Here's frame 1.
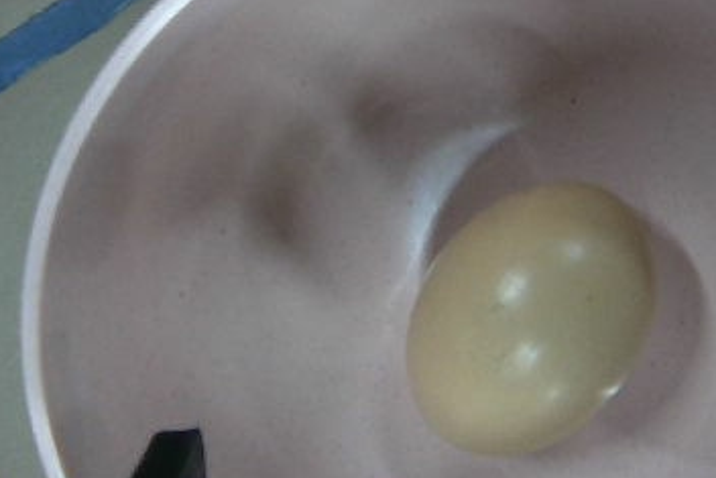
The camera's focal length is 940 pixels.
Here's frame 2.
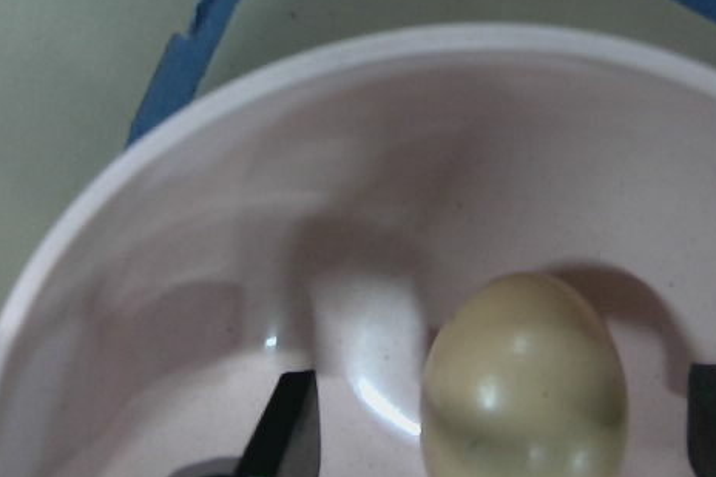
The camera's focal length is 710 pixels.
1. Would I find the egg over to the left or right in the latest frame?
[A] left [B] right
B
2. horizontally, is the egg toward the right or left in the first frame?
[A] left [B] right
B
